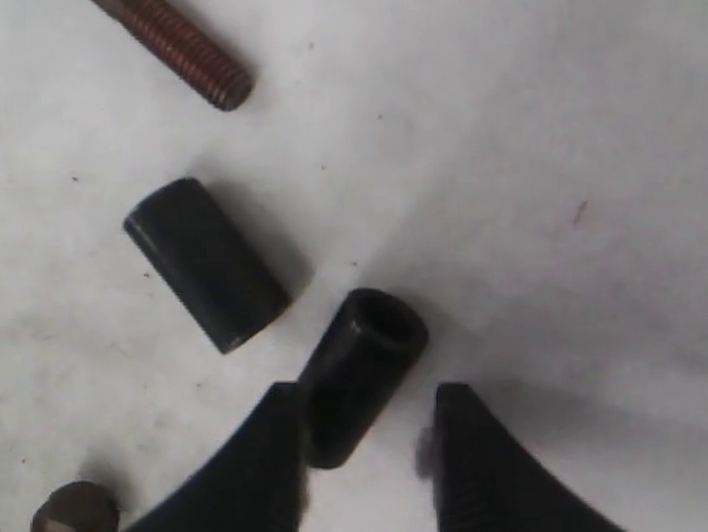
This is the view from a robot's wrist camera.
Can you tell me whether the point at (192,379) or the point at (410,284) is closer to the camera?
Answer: the point at (410,284)
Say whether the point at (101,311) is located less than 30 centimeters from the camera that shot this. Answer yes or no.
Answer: yes
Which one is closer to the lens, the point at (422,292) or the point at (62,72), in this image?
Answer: the point at (422,292)
